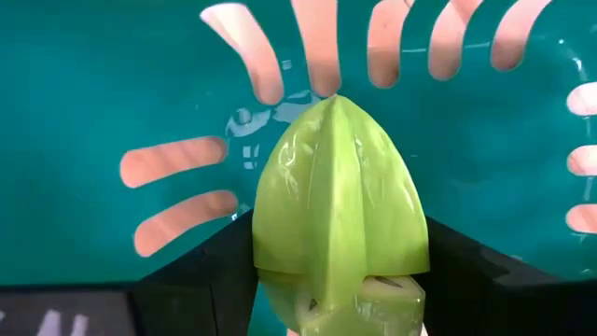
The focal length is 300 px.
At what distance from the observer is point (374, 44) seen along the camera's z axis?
125 mm

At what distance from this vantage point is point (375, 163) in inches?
2.99

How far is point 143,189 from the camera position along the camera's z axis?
112 millimetres

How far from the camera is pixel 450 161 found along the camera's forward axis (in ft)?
0.455

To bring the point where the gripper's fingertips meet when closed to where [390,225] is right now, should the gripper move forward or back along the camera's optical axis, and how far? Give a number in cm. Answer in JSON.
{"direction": "back", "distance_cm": 3.3}

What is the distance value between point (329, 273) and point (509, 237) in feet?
0.382

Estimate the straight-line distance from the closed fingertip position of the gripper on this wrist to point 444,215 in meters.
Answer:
0.066

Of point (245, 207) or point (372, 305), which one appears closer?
point (372, 305)

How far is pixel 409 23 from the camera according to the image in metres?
0.120

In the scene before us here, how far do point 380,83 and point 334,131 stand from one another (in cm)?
6.9

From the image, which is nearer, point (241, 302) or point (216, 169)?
point (241, 302)

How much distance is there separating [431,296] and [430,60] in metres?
0.095

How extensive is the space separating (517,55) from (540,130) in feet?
0.113

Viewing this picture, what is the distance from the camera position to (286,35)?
11.6cm

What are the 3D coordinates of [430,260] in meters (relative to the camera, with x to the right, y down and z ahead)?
(0.034, 0.025, 0.081)

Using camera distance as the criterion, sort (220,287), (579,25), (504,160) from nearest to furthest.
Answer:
1. (220,287)
2. (579,25)
3. (504,160)

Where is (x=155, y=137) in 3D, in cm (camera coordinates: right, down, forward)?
(-5.5, -1.1, 11.0)

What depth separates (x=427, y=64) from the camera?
129mm

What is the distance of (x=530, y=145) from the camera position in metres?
0.134

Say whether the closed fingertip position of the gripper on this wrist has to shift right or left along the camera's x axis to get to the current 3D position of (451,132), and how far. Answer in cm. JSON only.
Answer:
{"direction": "right", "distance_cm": 5.5}

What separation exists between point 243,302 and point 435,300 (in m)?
0.051

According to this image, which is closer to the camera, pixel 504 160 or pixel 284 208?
pixel 284 208

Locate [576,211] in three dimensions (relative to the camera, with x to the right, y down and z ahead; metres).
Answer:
(0.125, 0.020, 0.138)

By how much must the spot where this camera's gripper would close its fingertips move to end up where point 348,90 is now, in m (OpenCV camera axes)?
(0.009, -0.053, 0.026)

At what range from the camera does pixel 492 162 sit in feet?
0.450

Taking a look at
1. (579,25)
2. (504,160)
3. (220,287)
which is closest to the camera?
(220,287)

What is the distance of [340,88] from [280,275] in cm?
8.6
